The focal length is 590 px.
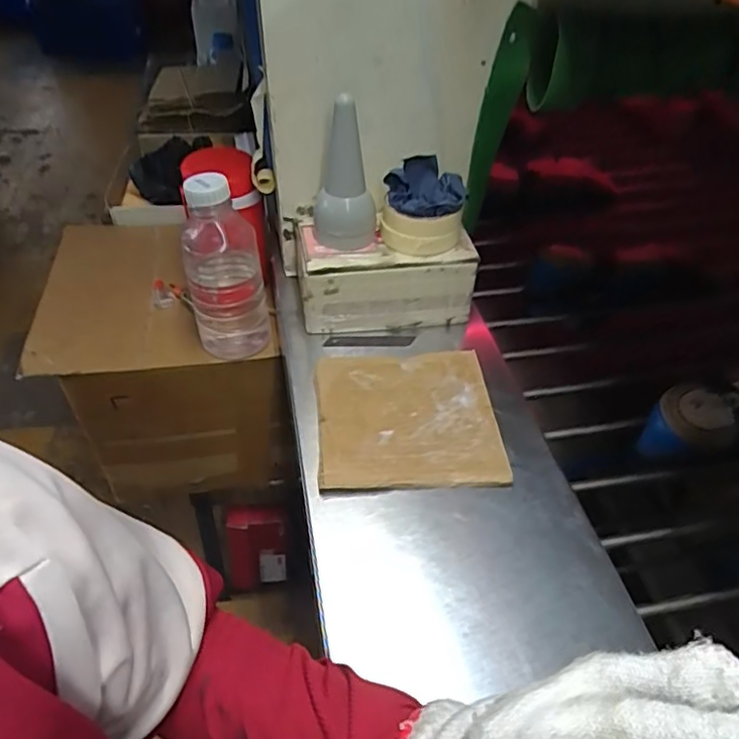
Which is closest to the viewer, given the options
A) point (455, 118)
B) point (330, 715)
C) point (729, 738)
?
point (729, 738)

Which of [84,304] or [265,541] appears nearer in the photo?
[84,304]

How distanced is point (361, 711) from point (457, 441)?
0.959ft

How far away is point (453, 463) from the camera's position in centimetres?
54.4

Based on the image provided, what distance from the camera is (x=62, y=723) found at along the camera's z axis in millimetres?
209

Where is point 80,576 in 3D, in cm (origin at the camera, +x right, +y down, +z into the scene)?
(-11.5, 8.3, 23.6)

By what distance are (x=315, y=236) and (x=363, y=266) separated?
0.075 meters

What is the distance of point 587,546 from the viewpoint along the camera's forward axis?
19.26 inches

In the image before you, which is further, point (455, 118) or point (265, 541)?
point (265, 541)

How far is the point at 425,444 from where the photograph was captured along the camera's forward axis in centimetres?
55.9

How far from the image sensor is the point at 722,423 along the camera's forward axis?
1.869 feet

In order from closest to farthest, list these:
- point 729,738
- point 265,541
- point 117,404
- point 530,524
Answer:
point 729,738, point 530,524, point 117,404, point 265,541

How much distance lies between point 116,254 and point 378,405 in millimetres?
548

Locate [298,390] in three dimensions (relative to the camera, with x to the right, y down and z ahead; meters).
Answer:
(-0.075, 0.022, 0.625)

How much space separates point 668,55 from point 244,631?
0.734 metres

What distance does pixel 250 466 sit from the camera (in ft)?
3.123

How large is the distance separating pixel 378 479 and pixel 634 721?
336 mm

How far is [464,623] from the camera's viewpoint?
0.442 meters

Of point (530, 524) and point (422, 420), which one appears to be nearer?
point (530, 524)

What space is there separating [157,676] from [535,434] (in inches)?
16.12

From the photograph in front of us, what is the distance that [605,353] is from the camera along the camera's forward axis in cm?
75.5

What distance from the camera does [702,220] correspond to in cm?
108.5

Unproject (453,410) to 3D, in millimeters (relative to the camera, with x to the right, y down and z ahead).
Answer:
(84, 41, 592)
